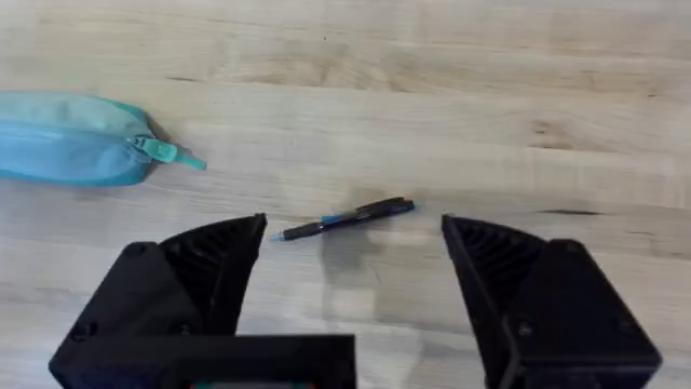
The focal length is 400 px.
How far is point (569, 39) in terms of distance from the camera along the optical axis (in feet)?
1.237

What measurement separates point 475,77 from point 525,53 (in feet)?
0.171

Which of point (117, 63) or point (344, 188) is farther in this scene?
point (117, 63)

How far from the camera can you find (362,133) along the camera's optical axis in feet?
1.281

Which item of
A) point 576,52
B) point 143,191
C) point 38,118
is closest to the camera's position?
point 38,118

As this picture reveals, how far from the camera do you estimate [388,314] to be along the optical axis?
376 mm

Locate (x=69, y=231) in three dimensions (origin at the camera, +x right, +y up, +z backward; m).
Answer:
(-0.293, -0.045, -0.411)

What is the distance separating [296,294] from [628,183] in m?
0.328

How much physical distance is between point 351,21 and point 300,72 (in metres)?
0.073

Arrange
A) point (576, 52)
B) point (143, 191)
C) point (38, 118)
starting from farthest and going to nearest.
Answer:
point (143, 191), point (576, 52), point (38, 118)

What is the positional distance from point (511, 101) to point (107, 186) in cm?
41.7

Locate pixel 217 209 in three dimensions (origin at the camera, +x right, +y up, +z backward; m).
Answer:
(-0.134, -0.021, -0.399)

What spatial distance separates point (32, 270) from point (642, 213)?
603mm

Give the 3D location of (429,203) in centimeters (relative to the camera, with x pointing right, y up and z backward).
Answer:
(7.6, -1.5, -38.0)

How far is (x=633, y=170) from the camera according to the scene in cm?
36.3

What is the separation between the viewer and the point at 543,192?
36.9cm

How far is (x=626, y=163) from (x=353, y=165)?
0.830ft

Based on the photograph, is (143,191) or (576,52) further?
(143,191)

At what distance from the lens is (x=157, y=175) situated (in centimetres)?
40.7

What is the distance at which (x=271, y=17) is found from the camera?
40.8 centimetres

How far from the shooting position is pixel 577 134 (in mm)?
370

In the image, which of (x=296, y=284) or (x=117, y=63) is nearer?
(x=296, y=284)

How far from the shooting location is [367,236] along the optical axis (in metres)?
0.383
